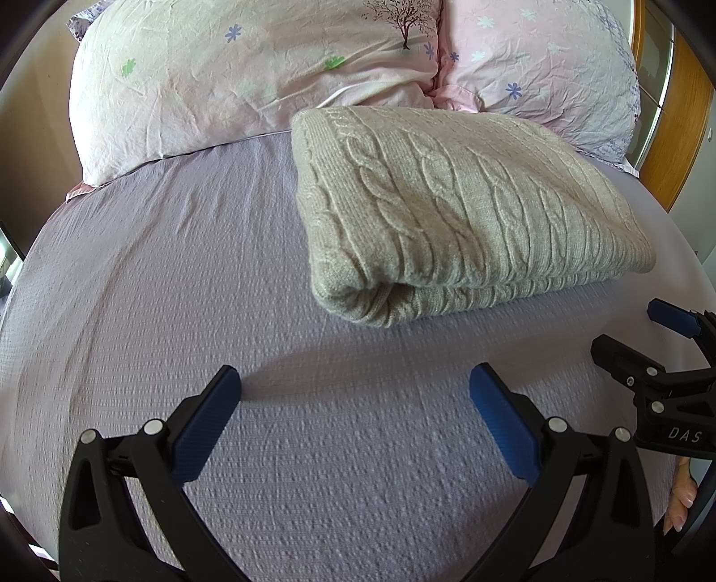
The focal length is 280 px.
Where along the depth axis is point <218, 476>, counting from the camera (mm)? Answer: 80mm.
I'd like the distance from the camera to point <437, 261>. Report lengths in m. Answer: 0.094m.
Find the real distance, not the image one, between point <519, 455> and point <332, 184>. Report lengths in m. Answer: 0.115m.
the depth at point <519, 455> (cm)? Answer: 6.1cm.
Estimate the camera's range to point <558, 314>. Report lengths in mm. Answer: 126mm.
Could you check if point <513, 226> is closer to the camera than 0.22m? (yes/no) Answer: Yes.
